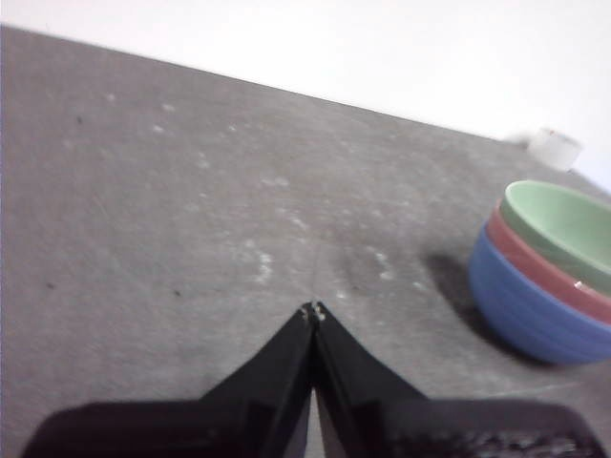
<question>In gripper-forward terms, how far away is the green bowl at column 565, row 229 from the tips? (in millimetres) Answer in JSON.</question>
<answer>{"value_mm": 277}</answer>
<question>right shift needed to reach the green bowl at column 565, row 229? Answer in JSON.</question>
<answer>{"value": true}</answer>
